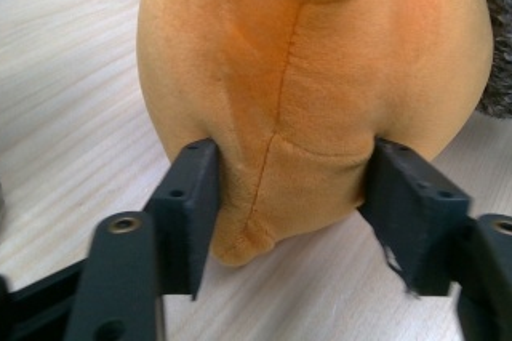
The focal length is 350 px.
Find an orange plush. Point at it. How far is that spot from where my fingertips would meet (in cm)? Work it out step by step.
Where the fingertips would meet: pixel (293, 171), depth ≈ 11.4 cm
Orange plush: pixel (309, 55), depth ≈ 8.9 cm
Ahead = object depth - fingertip depth = 8.9 - 11.4 = -2.5 cm
Right of the fingertips ≈ 0.2 cm
Down from the fingertips ≈ -3.2 cm
Straight-line distance = √(ahead² + right² + down²) = √((-2.5)² + 0.2² + (-3.2)²) = 4.1 cm
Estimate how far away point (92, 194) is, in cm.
15.2
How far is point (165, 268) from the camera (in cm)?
7.4
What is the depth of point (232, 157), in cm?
9.0
